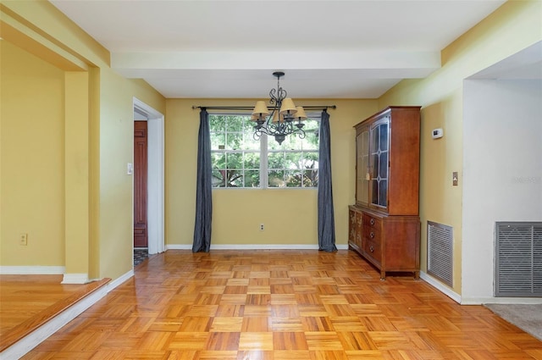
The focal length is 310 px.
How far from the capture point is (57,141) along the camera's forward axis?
3.26 metres

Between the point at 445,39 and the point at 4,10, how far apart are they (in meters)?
3.59

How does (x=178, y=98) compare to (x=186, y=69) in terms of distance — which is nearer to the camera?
(x=186, y=69)

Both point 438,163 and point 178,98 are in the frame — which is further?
point 178,98

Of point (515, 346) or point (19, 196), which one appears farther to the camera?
point (19, 196)

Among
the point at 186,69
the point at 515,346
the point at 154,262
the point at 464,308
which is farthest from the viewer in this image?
the point at 154,262

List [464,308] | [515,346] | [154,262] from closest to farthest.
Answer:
[515,346], [464,308], [154,262]

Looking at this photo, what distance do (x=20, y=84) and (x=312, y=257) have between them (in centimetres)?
416

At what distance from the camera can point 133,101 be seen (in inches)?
150

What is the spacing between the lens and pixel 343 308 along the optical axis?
277 cm

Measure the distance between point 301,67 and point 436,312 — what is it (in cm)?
269

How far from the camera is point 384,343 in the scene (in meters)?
2.19

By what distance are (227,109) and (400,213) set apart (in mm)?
3096

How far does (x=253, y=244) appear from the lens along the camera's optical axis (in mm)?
5121

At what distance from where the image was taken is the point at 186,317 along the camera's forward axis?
8.52 feet

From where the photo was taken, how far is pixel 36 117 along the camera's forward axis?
3260 mm

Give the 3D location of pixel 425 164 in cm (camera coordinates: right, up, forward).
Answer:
(180, 18, 356)

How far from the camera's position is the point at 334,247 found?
498 centimetres

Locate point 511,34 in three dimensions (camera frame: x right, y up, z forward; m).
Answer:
(1.81, 1.10, 2.30)

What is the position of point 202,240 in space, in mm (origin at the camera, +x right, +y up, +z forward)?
(-1107, -977, 4961)

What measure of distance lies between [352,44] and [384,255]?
2.36 metres

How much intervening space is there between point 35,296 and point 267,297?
210 cm

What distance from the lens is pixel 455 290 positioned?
297 centimetres
